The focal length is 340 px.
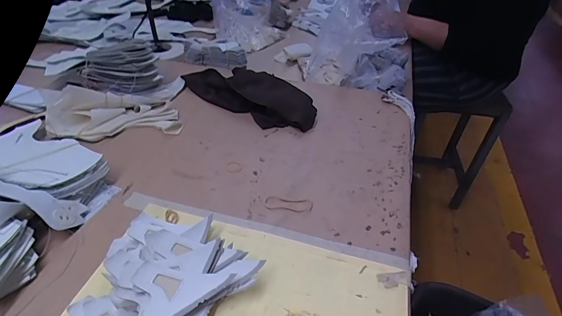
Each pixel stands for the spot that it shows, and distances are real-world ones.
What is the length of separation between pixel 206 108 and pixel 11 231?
32.9cm

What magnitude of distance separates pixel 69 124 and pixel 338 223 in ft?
1.390

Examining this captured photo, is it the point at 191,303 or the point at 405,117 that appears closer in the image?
the point at 191,303

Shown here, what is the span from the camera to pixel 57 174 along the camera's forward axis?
406 mm

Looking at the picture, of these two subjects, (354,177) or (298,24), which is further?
(298,24)

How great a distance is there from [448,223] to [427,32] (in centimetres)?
81.1

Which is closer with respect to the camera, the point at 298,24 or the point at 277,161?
the point at 277,161

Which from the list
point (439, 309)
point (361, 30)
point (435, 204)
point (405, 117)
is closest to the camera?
point (405, 117)

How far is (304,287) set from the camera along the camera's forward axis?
1.146 feet

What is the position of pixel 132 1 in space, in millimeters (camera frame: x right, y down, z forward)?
(-479, -502, 1101)

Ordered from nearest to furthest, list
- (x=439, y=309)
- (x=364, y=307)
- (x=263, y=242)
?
1. (x=364, y=307)
2. (x=263, y=242)
3. (x=439, y=309)

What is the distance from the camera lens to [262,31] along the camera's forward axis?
0.937 meters

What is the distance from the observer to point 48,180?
0.394m

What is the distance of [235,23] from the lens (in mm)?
886

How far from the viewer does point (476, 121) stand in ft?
4.794

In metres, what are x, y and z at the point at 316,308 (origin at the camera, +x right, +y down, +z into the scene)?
(0.035, 0.147, 0.334)

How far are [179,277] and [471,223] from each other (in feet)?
4.642

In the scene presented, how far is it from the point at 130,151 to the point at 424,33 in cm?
87.0

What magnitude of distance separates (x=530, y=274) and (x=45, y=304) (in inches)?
58.89

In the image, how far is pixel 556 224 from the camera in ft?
4.497

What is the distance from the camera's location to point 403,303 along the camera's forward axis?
0.339m

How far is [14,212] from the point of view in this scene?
1.133 ft

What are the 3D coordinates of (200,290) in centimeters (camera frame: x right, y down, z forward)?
(-7.3, 12.0, 30.9)
